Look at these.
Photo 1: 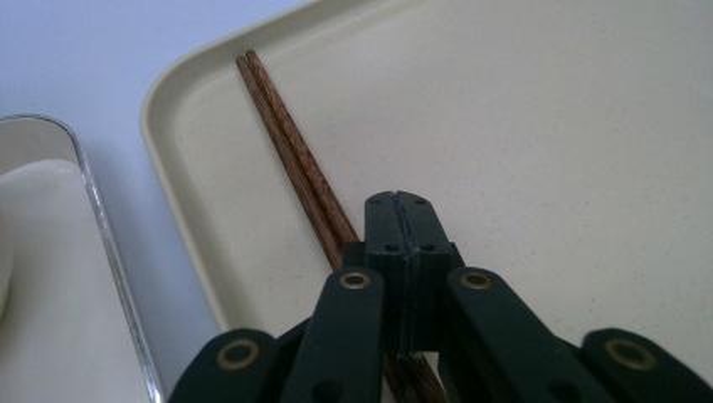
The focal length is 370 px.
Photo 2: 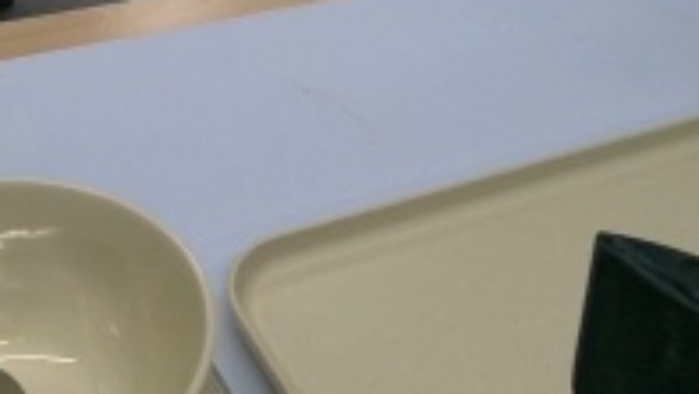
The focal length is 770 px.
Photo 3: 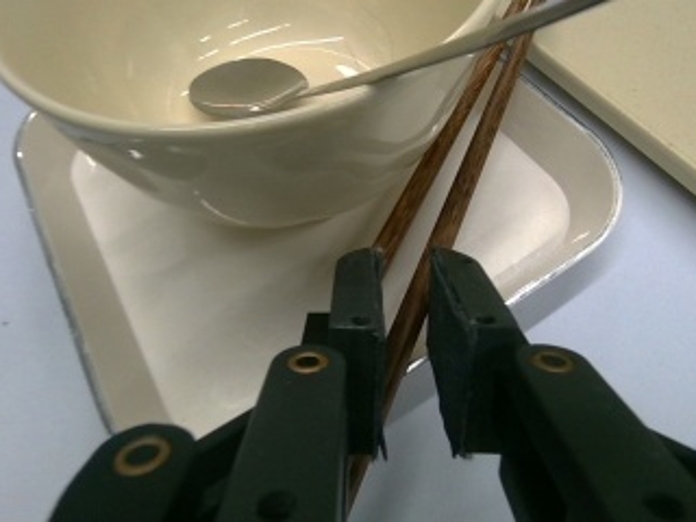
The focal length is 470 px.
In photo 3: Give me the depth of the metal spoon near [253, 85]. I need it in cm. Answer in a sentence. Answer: The metal spoon near [253, 85] is at a depth of 15.2 centimetres.
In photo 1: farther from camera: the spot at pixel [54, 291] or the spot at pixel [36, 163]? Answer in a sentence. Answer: Between the spot at pixel [36, 163] and the spot at pixel [54, 291], the one that lies farther from the camera is the spot at pixel [36, 163].
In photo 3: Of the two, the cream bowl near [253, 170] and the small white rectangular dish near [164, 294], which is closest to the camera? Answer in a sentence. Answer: Out of the cream bowl near [253, 170] and the small white rectangular dish near [164, 294], closest to the camera is the cream bowl.
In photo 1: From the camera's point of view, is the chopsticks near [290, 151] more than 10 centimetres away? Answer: yes
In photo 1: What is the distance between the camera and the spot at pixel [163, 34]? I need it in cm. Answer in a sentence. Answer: Relative to the camera, the spot at pixel [163, 34] sits at a depth of 18.1 centimetres.
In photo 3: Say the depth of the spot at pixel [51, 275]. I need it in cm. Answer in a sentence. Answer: The range from the camera to the spot at pixel [51, 275] is 15.0 centimetres.
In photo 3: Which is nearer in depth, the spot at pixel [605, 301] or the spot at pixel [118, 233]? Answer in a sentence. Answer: Looking at the spot at pixel [605, 301] and the spot at pixel [118, 233], what sits nearer the lens is the spot at pixel [605, 301].
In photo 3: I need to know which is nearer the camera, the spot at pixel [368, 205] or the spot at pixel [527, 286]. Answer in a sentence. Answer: Of the two, the spot at pixel [368, 205] and the spot at pixel [527, 286], the one nearest the camera is the spot at pixel [527, 286].
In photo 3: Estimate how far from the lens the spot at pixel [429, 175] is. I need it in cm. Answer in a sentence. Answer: The spot at pixel [429, 175] appears at a camera distance of 14.8 centimetres.
